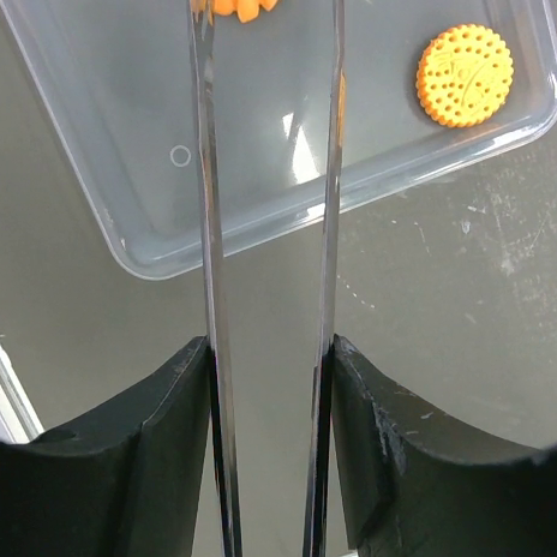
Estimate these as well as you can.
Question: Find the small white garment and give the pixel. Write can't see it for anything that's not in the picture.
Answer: can't see it

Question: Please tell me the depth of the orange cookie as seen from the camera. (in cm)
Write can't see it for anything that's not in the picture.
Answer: 23.1 centimeters

